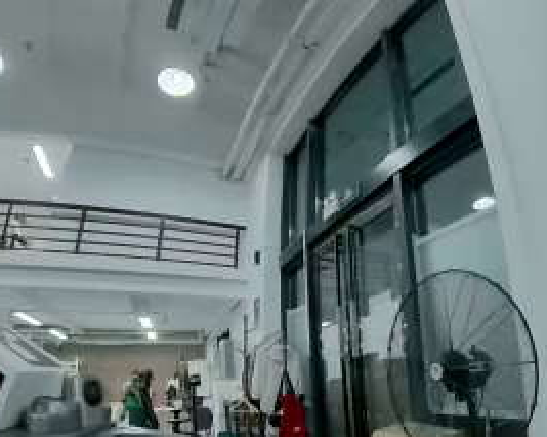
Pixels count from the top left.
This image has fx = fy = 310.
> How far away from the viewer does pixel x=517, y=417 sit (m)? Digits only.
1.04
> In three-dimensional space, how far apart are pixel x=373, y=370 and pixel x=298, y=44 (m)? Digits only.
4.10
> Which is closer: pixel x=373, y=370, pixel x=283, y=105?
pixel x=373, y=370
